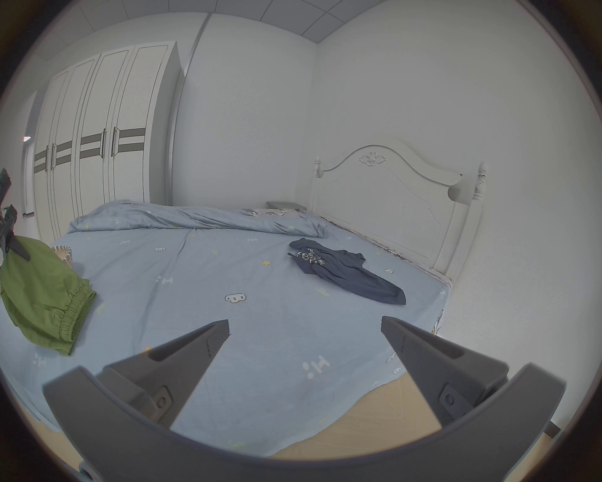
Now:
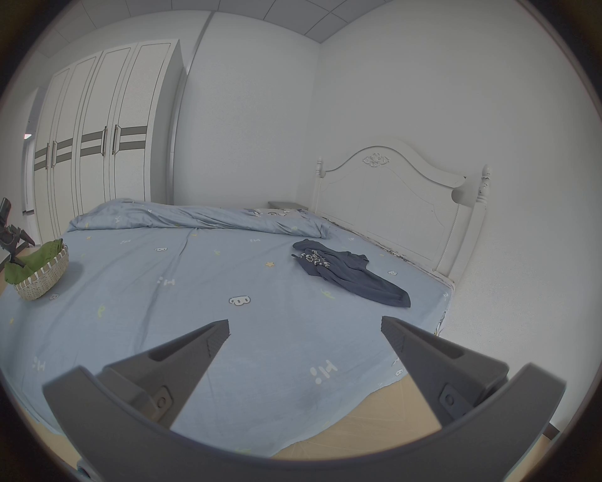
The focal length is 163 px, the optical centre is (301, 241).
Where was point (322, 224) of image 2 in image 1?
[319, 224]
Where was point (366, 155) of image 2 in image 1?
[363, 155]
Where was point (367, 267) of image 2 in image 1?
[363, 266]
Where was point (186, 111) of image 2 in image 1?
[184, 113]
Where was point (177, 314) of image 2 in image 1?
[174, 311]
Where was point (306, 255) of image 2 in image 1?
[302, 254]
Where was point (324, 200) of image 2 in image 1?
[321, 199]
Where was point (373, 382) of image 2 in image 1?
[366, 378]
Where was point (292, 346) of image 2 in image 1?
[285, 342]
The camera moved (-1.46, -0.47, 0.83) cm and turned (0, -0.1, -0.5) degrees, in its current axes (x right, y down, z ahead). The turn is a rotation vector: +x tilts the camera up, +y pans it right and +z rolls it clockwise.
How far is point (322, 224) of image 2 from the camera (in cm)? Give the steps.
Same point in image 1: (319, 224)
Lens distortion: small
With the camera's turn undone = (319, 224) rotated by (0, 0.1, 0.5) degrees = (319, 224)
Shift in x = 319 - 322 = -3 px, too small to triangulate
Estimated depth ~ 91.8 cm
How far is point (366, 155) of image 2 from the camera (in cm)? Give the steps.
Same point in image 1: (363, 155)
Lens distortion: too large to triangulate
Estimated depth ~ 106.8 cm
